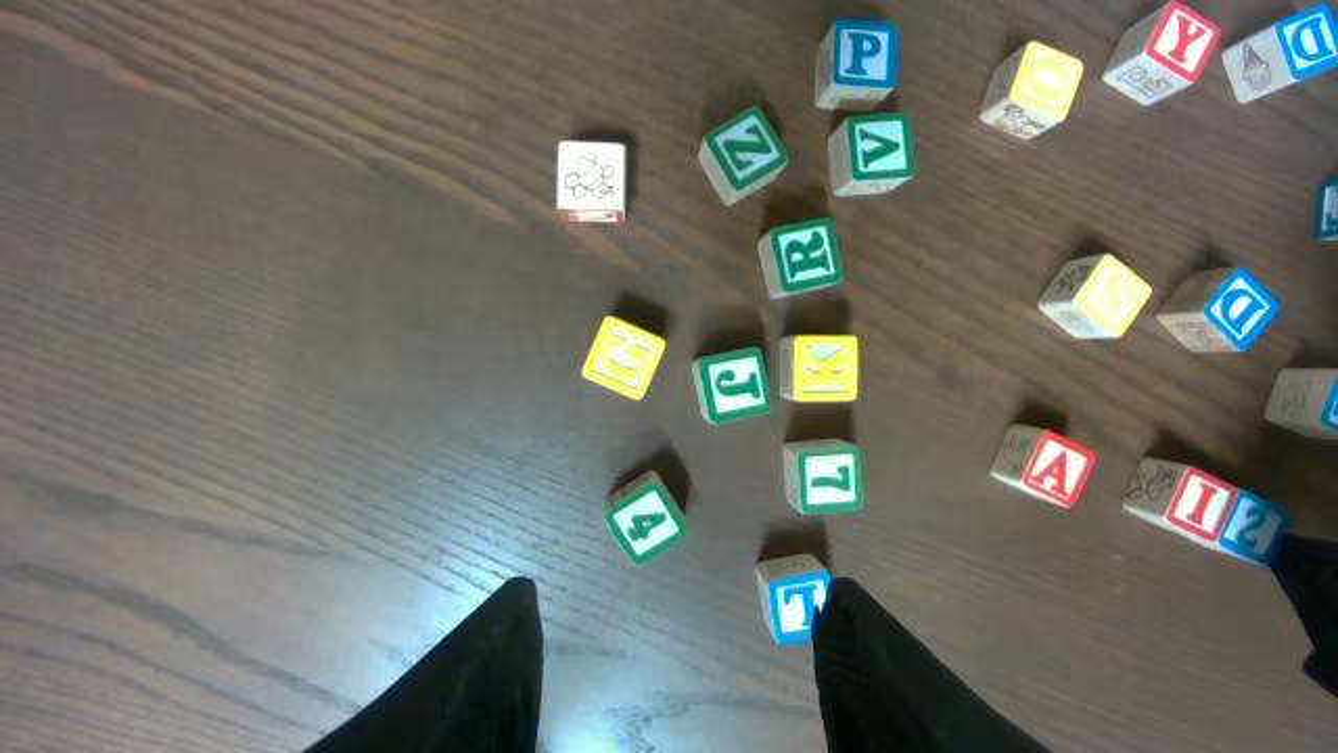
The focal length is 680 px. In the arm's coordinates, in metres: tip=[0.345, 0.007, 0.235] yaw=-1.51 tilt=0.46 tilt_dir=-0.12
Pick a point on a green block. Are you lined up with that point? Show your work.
Green block: pixel (732, 379)
Spot straight below the gripper: (626, 443)
Error right in the image ≈ 0.046 m
Error up in the image ≈ 0.032 m
Image right, in the arm's axes = (cos(yaw), sin(yaw)) = (cos(-1.51), sin(-1.51)) = (0.061, -0.998)
Image up, in the arm's axes = (-sin(yaw), cos(yaw)) = (0.998, 0.061)
Move = error right × image right + error up × image up = 0.046 × (0.061, -0.998) + 0.032 × (0.998, 0.061) = (0.035, -0.044) m
New position = tip + move = (0.345, 0.007) + (0.035, -0.044) = (0.380, -0.037) m
Length of the move = √(0.035² + (-0.044)²) = 0.056 m
Lined up (within 0.02 m)? 0.056 ≥ 0.02, so no
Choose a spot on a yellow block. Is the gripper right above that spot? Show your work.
Yellow block: pixel (619, 362)
Spot straight below the gripper: (626, 443)
Error right in the image ≈ -0.005 m
Error up in the image ≈ 0.039 m
Image right, in the arm's axes = (cos(yaw), sin(yaw)) = (cos(-1.51), sin(-1.51)) = (0.061, -0.998)
Image up, in the arm's axes = (-sin(yaw), cos(yaw)) = (0.998, 0.061)
Move = error right × image right + error up × image up = -0.005 × (0.061, -0.998) + 0.039 × (0.998, 0.061) = (0.039, 0.007) m
New position = tip + move = (0.345, 0.007) + (0.039, 0.007) = (0.384, 0.014) m
Length of the move = √(0.039² + 0.007²) = 0.040 m
Lined up (within 0.02 m)? 0.040 ≥ 0.02, so no
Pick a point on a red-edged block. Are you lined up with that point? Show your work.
Red-edged block: pixel (1205, 498)
Spot straight below the gripper: (626, 443)
Error right in the image ≈ 0.279 m
Error up in the image ≈ -0.023 m
Image right, in the arm's axes = (cos(yaw), sin(yaw)) = (cos(-1.51), sin(-1.51)) = (0.061, -0.998)
Image up, in the arm's axes = (-sin(yaw), cos(yaw)) = (0.998, 0.061)
Move = error right × image right + error up × image up = 0.279 × (0.061, -0.998) + (-0.023) × (0.998, 0.061) = (-0.006, -0.280) m
New position = tip + move = (0.345, 0.007) + (-0.006, -0.280) = (0.339, -0.273) m
Length of the move = √((-0.006)² + (-0.280)²) = 0.280 m
Lined up (within 0.02 m)? 0.280 ≥ 0.02, so no
